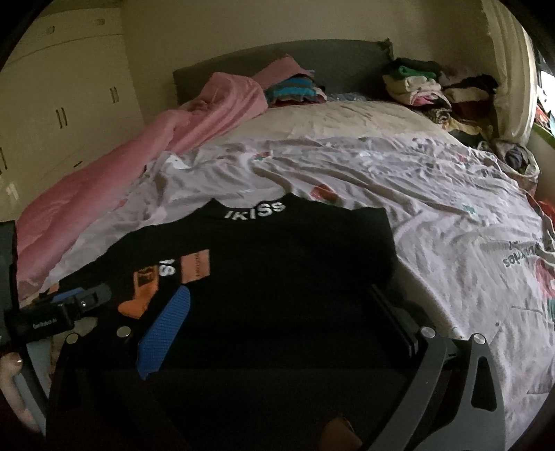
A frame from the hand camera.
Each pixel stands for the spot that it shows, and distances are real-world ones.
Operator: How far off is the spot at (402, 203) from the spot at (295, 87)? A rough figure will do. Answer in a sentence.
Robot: My estimate is 140 cm.
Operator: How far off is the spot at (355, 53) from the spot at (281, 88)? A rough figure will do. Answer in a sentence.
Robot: My estimate is 82 cm.
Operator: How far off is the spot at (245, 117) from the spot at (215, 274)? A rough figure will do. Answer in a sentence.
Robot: My estimate is 108 cm.
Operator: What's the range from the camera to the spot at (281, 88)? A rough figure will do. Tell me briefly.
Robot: About 130 cm from the camera.
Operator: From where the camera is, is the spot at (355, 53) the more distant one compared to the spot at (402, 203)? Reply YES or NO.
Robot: YES
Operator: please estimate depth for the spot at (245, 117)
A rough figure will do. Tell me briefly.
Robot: 108 cm or so.
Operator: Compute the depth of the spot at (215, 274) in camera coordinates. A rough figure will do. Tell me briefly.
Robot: 24 cm from the camera.
